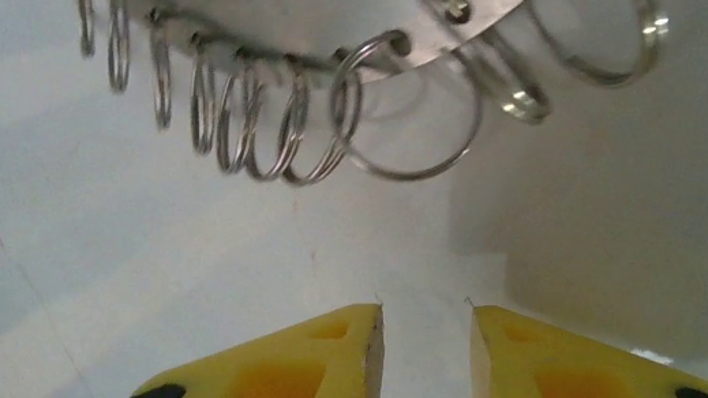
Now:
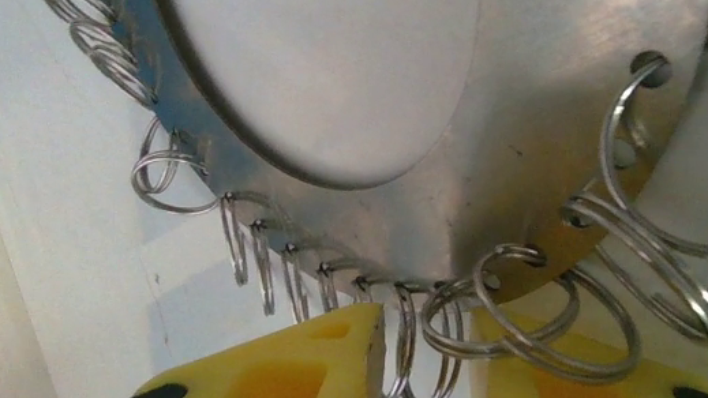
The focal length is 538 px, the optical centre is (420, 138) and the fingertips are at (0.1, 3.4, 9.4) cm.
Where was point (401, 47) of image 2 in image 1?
out of view
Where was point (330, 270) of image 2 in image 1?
[206, 41]
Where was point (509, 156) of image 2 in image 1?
out of view
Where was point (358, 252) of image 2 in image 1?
[244, 17]
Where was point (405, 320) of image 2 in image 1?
[297, 100]
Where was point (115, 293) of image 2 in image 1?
out of view
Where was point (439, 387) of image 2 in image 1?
[321, 167]
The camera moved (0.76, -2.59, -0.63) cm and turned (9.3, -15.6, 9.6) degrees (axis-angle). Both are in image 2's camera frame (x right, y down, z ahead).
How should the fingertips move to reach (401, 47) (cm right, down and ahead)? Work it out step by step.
Match in image 1: out of view, so can't triangulate
Depth: about 8.9 cm
Right of the camera = (x - centre x) * depth / focal length = (401 - 420) * 8.9 / 538 = -0.3 cm
Down from the camera = (y - centre y) * depth / focal length = (47 - 138) * 8.9 / 538 = -1.5 cm
From the fingertips = (right, down, depth) - fingertips = (-0.3, -1.5, 8.9) - (0.1, 3.4, 9.4) = (-0.4, -4.9, -0.5) cm
Is that point where the fingertips would close? no
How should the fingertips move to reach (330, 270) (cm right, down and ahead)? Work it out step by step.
Match in image 1: (206, 41)
Lens distortion: small
With the camera's turn undone = (206, 41) rotated by (-9.3, 15.6, -9.6) degrees = (359, 155)
Disparity in y = 155 - 270 = -115 px
Pixels from centre = 155 - 138 = 17 px
Depth = (focal length * move down - pixels from centre * move ahead) / disparity = (538 * (-2.59) - 17 * (-0.63)) / (-115) = (-1393.42 - (-10.71)) / (-115) = -1382.71 / (-115) = 12.0 cm
Right of the camera = (x - centre x) * depth / focal length = (330 - 420) * 12.0 / 538 = -2.0 cm
Down from the camera = (y - centre y) * depth / focal length = (270 - 138) * 12.0 / 538 = 2.9 cm
From the fingertips = (right, down, depth) - fingertips = (-2.0, 2.9, 12.0) - (0.1, 3.4, 9.4) = (-2.1, -0.5, 2.6) cm
Is that point where the fingertips would close? no
